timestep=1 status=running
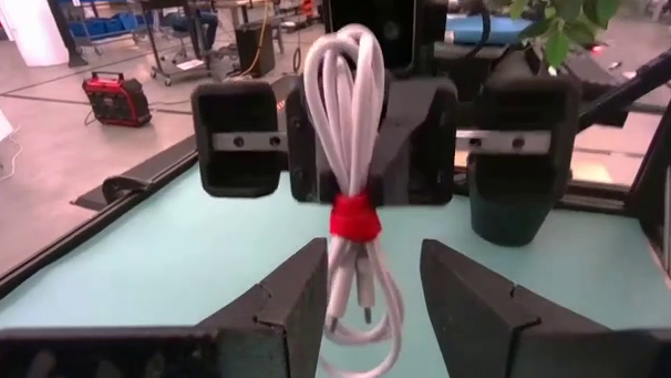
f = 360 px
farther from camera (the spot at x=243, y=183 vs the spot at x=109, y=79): spot at x=109, y=79
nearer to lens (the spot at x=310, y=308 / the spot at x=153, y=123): spot at x=310, y=308
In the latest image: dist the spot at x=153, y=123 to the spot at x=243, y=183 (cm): 367.2
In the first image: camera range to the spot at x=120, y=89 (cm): 321.9
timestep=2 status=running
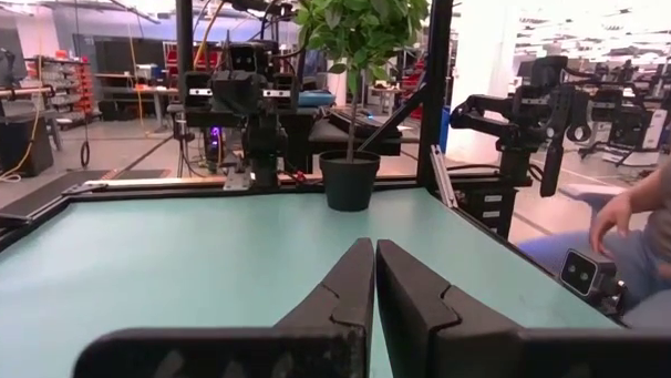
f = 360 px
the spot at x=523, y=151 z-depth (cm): 80.7
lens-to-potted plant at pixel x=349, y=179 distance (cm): 61.9
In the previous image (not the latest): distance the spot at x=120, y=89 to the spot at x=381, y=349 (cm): 363.7
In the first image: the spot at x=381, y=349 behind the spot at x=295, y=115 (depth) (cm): 17.2
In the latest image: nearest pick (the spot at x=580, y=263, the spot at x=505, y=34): spot at x=580, y=263
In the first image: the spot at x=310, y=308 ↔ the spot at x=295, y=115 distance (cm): 11.2
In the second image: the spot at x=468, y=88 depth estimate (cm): 359.1
